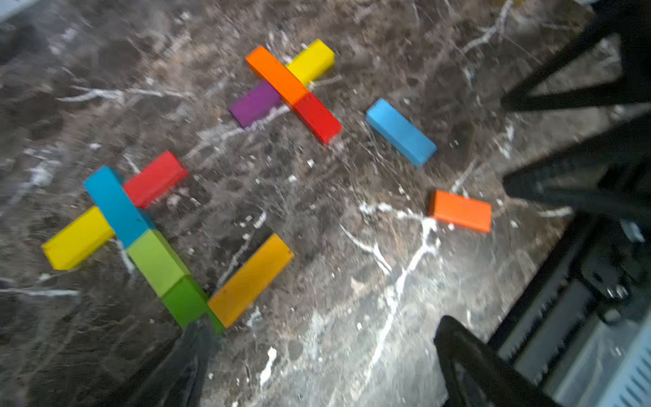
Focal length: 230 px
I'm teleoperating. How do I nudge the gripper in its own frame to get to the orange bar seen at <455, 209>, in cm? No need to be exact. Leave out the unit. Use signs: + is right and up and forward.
(+15, -4, +15)
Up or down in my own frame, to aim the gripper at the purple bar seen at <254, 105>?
up
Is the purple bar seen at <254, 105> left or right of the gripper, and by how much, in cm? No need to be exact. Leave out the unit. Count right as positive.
-8
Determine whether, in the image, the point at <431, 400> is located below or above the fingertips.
below
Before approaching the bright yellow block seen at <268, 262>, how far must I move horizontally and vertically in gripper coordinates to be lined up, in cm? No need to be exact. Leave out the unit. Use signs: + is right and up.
(-5, -7)
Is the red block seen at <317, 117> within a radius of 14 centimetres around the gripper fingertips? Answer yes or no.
no
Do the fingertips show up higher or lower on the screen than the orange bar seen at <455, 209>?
lower
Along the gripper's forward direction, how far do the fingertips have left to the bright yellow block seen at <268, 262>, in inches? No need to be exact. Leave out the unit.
5
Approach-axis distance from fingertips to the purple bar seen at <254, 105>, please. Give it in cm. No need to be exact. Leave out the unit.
23
